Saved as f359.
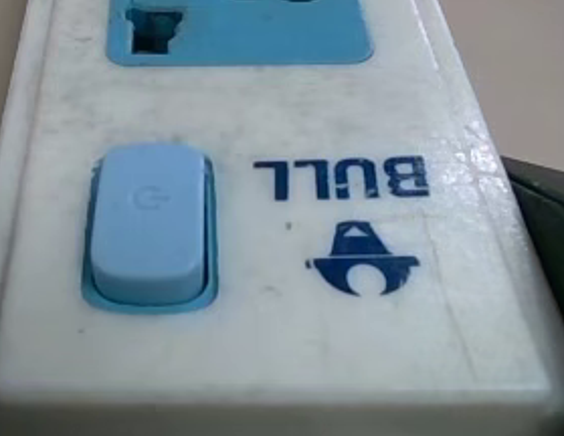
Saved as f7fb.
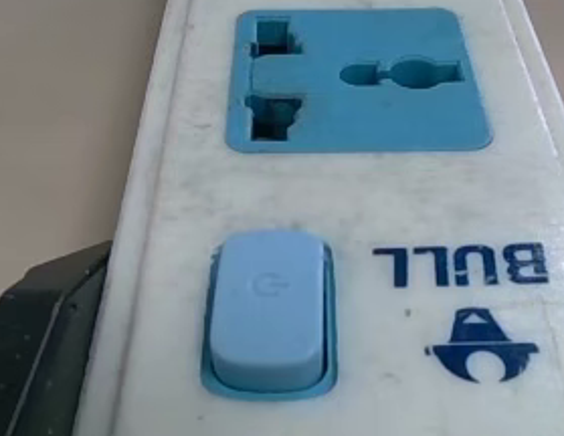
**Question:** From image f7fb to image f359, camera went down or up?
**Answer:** down

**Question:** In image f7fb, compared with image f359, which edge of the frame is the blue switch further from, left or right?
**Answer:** left

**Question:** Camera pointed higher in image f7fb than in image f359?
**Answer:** yes

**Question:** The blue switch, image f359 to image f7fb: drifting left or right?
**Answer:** right

